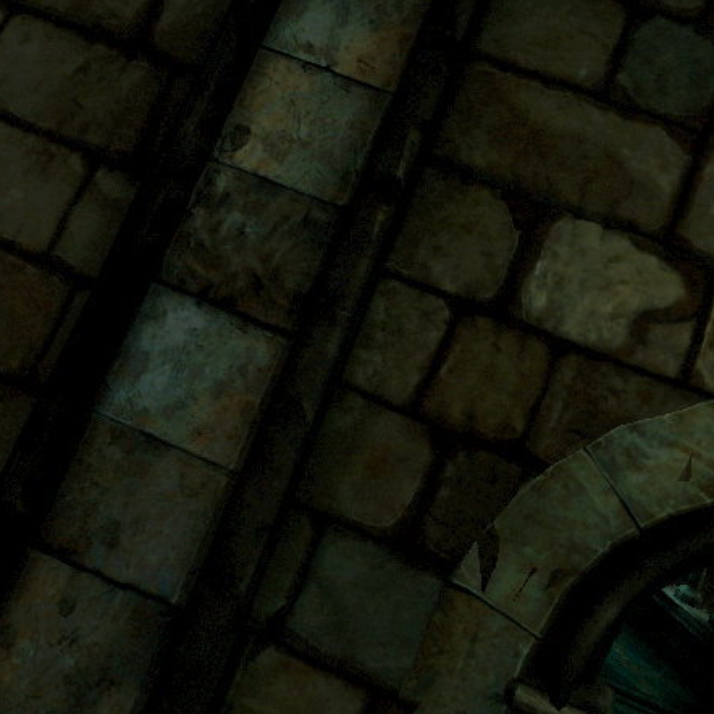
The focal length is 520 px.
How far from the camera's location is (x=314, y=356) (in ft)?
3.49

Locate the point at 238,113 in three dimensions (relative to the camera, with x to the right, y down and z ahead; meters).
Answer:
(-0.27, -0.55, 1.12)

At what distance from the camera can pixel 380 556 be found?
4.02ft

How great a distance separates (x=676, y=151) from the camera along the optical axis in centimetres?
118

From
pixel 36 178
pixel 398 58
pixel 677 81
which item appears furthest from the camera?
pixel 36 178

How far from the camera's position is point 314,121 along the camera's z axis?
43.7 inches

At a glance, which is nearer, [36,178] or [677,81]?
[677,81]

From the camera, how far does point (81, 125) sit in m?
1.31

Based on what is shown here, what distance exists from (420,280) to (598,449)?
0.56m

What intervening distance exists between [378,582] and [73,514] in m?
0.67

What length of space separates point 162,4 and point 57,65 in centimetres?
32

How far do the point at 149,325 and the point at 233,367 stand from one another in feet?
0.68

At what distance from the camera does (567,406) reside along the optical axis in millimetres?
1191

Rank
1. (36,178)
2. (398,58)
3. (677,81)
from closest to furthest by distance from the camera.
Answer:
(398,58)
(677,81)
(36,178)

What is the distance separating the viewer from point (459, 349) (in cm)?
121

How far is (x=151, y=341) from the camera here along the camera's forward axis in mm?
1129

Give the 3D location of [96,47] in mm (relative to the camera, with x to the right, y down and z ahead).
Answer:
(-679, -810, 1308)

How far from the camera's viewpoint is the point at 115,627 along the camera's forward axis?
1120 millimetres

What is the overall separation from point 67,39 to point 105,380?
0.93 meters

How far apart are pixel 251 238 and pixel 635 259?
89cm

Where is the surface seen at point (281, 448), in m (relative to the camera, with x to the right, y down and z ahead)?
(-0.15, 0.18, 1.07)

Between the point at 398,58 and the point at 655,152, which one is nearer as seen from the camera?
the point at 398,58
